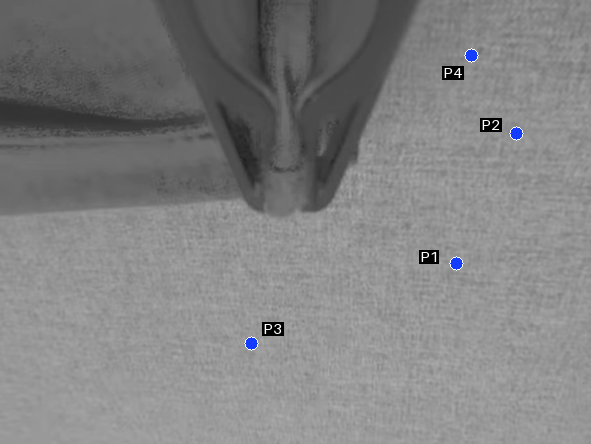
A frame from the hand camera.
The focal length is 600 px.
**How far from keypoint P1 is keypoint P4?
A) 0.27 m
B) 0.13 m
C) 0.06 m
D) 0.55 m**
C

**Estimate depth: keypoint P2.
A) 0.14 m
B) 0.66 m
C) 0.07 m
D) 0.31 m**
A

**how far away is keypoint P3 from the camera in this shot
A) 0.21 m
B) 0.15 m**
A

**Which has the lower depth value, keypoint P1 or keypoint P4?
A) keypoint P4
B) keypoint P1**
A

